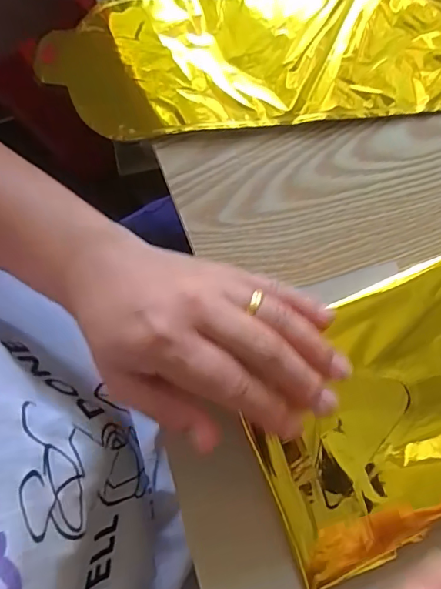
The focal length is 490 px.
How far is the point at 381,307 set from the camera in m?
0.281

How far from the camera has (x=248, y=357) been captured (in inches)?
8.87

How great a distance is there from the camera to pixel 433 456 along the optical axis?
0.256 m

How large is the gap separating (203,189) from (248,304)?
0.111 m

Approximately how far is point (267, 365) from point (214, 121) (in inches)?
7.00

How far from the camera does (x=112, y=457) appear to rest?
11.41 inches

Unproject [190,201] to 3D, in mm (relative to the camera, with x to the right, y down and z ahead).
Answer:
(-15, -61, 320)

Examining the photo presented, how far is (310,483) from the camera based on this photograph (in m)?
0.266

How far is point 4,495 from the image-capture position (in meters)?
0.215

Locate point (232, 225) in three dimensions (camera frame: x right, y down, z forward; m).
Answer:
(0.011, -0.044, 0.312)

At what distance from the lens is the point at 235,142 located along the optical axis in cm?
32.3

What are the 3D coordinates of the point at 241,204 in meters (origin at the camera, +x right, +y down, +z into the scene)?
(0.017, -0.058, 0.313)

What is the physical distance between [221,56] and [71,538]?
300mm

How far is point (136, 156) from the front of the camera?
789 millimetres

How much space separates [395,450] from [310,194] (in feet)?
0.543

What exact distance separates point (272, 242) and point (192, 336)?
107mm

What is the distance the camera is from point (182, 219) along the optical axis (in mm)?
320
